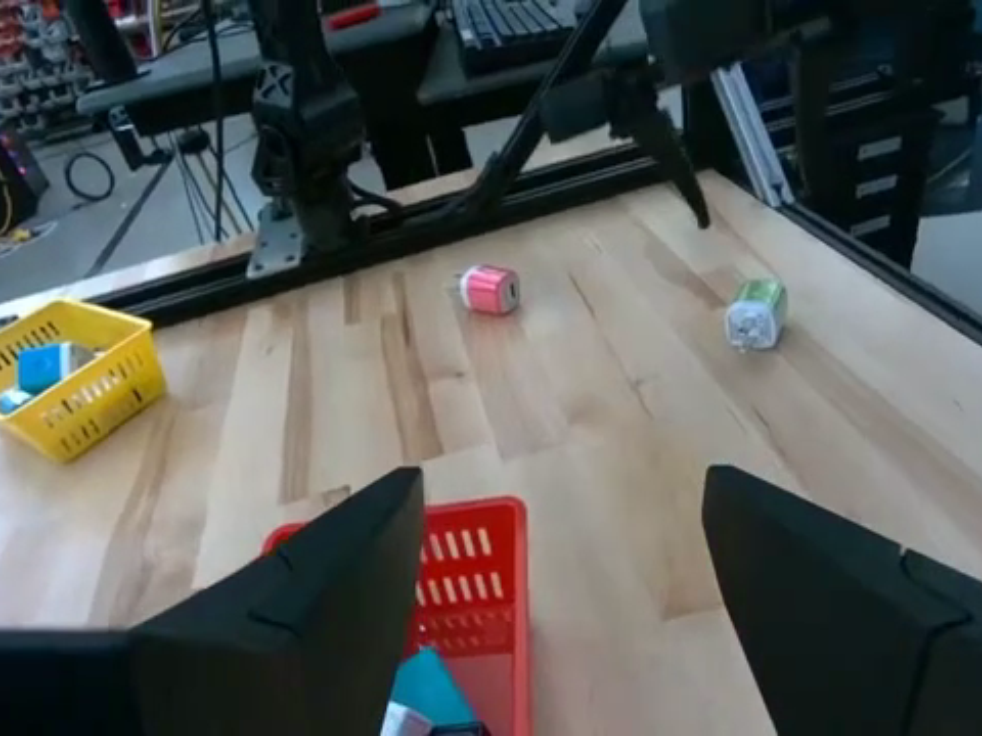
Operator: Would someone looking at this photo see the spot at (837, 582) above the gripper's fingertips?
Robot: no
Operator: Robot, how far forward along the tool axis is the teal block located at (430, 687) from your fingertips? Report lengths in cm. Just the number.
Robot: 9.7
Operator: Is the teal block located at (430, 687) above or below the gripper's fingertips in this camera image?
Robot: below
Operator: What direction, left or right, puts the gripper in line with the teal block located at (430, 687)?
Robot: left
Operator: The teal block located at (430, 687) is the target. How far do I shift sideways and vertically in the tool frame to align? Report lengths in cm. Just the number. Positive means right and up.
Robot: (-3.9, -14.1)
